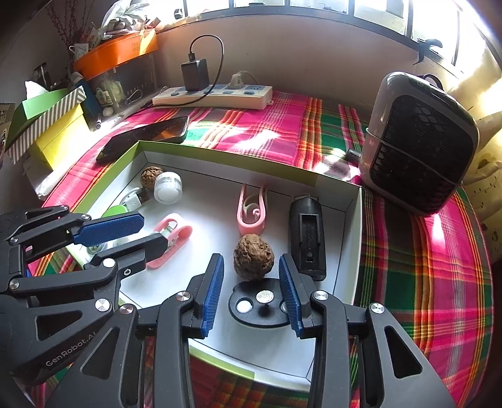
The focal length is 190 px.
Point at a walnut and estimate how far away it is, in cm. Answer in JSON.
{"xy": [253, 255], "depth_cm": 11.4}
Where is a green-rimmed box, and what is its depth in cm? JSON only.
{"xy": [213, 176], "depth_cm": 19.2}
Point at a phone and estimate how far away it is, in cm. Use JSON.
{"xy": [171, 131], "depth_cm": 24.8}
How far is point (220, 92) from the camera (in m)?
0.308
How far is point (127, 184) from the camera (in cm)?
19.4
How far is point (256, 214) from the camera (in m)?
0.146
